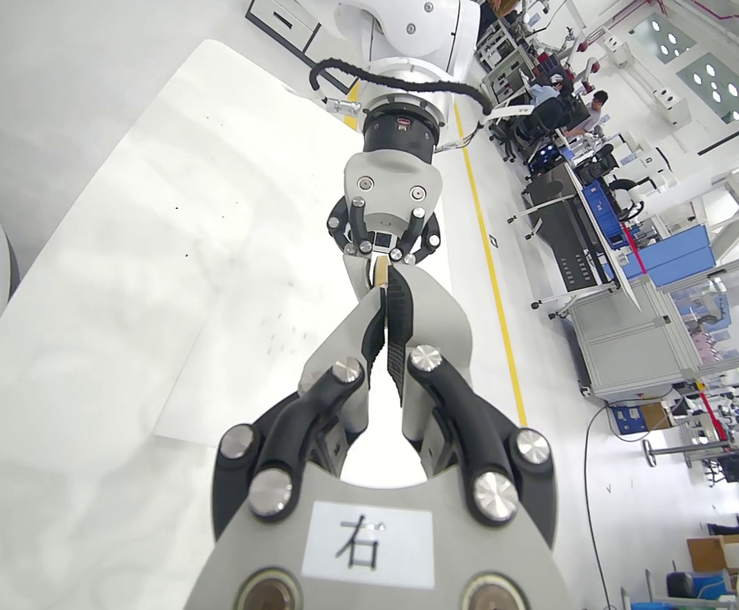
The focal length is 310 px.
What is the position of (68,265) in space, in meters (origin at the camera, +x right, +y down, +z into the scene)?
(-0.298, -0.038, 0.275)

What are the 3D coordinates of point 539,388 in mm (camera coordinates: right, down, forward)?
(1248, 609, 2220)

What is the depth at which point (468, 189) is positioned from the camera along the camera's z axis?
288.2 cm

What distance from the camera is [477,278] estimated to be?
7.479 feet

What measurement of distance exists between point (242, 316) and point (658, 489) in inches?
178.30

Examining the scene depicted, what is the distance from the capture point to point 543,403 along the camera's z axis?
2.17 m

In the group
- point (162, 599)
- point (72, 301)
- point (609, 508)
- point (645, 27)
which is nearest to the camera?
point (162, 599)

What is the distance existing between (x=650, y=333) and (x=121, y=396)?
10.729ft

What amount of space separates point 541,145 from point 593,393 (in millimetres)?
3872

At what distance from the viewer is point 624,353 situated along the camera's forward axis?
2.48 meters

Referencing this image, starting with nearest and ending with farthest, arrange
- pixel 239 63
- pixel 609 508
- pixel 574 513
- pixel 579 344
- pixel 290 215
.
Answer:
pixel 290 215 < pixel 239 63 < pixel 574 513 < pixel 609 508 < pixel 579 344

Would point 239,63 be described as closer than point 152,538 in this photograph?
No

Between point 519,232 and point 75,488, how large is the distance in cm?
370.6

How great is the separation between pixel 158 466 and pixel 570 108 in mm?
5369

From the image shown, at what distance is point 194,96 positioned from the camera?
1.442ft

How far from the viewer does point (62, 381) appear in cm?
24.5

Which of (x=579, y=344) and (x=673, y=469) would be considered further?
(x=673, y=469)

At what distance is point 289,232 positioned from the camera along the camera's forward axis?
448mm

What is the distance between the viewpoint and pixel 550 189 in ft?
11.47

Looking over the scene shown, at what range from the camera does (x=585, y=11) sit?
4.50m

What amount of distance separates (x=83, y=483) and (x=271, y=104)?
24.13 inches

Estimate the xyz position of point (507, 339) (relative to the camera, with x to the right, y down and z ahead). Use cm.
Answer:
(100.0, 24.6, 219.9)

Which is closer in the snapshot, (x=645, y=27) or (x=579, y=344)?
(x=579, y=344)
